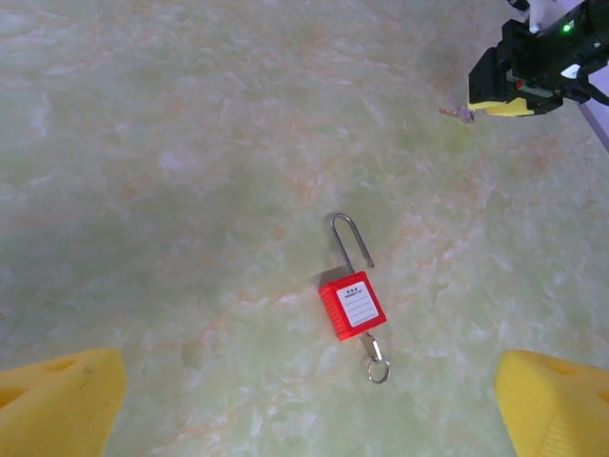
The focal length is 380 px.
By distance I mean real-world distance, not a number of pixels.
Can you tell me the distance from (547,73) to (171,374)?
0.41 meters

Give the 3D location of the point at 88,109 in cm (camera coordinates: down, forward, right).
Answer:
(-9.7, 30.1, -17.6)

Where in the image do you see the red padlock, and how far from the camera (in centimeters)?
[352, 305], 29.4 centimeters

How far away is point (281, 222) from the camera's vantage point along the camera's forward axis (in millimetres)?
323

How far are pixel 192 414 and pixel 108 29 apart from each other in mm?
334

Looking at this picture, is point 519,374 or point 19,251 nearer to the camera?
point 519,374

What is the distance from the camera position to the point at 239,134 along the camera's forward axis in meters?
0.34

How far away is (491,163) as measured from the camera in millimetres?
456

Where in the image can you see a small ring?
[380, 366]

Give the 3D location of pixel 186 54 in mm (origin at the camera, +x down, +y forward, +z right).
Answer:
(-167, 357, -114)

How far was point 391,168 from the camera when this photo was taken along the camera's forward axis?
393mm

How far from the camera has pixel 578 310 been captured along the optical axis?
1.345ft

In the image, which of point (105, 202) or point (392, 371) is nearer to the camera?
point (105, 202)

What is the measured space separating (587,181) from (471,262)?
279mm

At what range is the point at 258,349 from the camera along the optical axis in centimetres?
27.6

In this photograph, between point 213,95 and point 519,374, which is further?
point 213,95

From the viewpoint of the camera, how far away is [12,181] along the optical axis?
0.26 m

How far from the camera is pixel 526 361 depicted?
7.8 centimetres

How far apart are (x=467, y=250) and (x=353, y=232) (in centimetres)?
13.2
